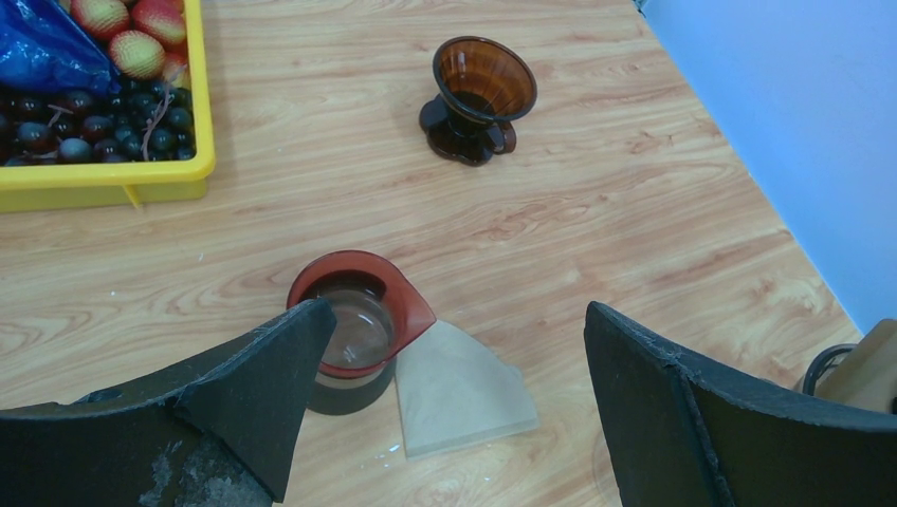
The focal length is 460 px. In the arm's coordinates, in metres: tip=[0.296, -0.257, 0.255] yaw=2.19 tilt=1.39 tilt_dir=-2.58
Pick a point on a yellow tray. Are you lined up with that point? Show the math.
Yellow tray: pixel (79, 185)
Where the gripper would land if lowered straight down: (368, 421)
Offset right in the picture ~ -0.219 m
Offset up in the picture ~ 0.138 m
Picture right, in the arm's axes = (cos(yaw), sin(yaw)) = (cos(2.19), sin(2.19)) = (-0.580, 0.814)
Picture up, in the arm's axes = (-sin(yaw), cos(yaw)) = (-0.814, -0.580)
Move = offset right * picture right + offset up * picture up = -0.219 * (-0.580, 0.814) + 0.138 * (-0.814, -0.580) = (0.015, -0.258) m
New position = tip + move = (0.296, -0.257) + (0.015, -0.258) = (0.311, -0.515) m
Distance to move = sqrt(0.015**2 + (-0.258)**2) = 0.258 m
Lined up (within 0.02 m)? 0.258 >= 0.02, so no
